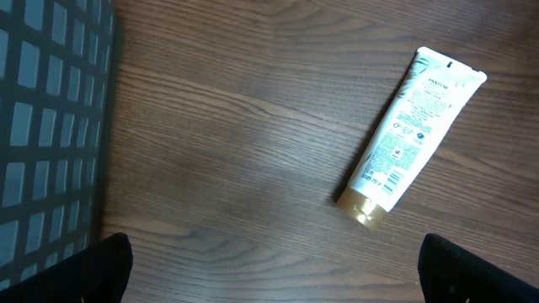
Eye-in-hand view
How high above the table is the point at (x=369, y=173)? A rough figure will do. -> 4 cm.
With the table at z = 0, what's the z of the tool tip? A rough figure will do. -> 22 cm.
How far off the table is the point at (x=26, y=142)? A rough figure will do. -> 14 cm.
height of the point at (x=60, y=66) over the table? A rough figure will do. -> 11 cm.
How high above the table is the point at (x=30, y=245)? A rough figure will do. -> 12 cm.
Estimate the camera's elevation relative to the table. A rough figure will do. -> 31 cm.
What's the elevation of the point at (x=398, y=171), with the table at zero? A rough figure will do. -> 4 cm.
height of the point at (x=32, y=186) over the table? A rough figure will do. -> 13 cm.
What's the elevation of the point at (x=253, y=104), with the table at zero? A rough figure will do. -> 0 cm.
